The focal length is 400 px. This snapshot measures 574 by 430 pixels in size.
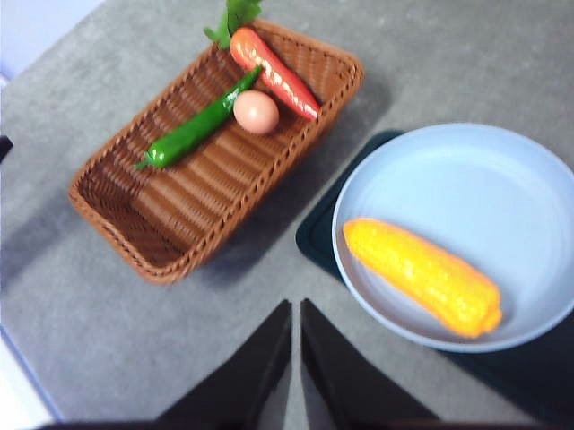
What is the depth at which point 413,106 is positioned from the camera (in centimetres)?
43.8

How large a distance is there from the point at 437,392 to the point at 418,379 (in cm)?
1.6

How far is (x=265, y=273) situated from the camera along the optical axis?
15.14 inches

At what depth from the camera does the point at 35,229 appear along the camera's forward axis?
491 millimetres

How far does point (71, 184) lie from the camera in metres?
0.422

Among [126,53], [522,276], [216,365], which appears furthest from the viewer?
[126,53]

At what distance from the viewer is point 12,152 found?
22.86 inches

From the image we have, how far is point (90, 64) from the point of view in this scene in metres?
0.640

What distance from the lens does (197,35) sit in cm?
60.6

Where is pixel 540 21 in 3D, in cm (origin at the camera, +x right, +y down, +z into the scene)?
(27.4, -21.5, 45.0)

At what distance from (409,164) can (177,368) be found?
287 mm

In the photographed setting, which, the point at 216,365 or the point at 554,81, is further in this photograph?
the point at 554,81

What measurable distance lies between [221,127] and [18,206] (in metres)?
0.286

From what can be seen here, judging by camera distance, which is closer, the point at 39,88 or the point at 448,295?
the point at 448,295

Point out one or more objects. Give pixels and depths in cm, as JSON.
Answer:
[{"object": "green pepper", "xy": [198, 130], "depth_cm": 45.0}, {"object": "corn", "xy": [422, 277], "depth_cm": 30.1}, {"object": "plate", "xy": [457, 188], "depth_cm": 37.2}, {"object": "basket", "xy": [153, 224], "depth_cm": 43.6}, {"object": "egg", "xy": [256, 111], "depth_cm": 42.2}]

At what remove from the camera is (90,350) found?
392mm

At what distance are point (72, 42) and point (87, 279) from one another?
0.472m

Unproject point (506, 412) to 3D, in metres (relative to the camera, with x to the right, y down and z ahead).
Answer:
(0.149, 0.140, 0.285)
